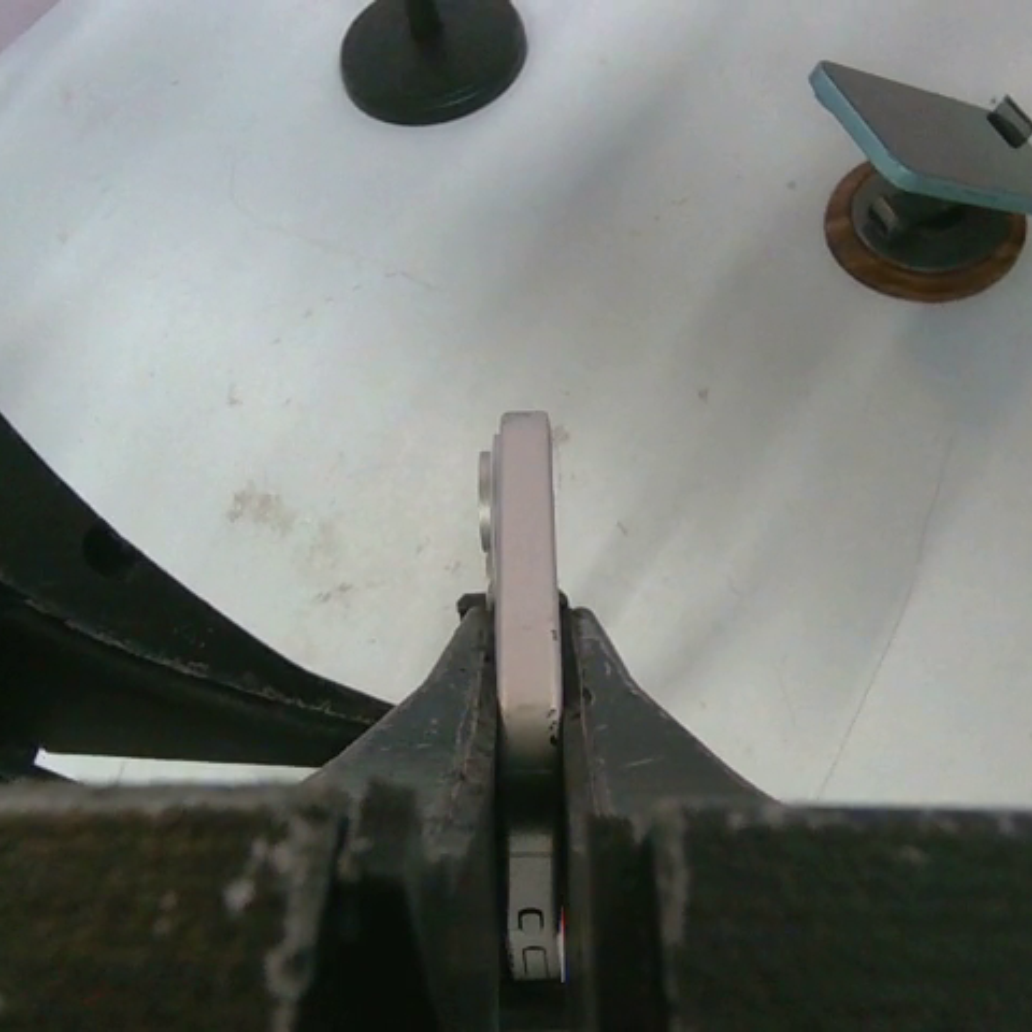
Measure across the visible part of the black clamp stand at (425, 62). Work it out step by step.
Physical span ≈ 10.9 cm
Opposite edges: (342, 62), (523, 62)
Span in the image = 523 − 342 = 181 px
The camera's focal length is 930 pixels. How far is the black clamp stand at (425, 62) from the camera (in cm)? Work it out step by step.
Depth = focal length × physical span / span in the image = 930 × 10.9 / 181 = 56.0 cm
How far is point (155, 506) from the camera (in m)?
0.45
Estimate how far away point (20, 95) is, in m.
0.60
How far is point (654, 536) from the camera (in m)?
0.41
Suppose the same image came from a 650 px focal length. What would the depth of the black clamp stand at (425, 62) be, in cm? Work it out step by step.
Depth = focal length × physical span / span in the image = 650 × 10.9 / 181 = 39.1 cm
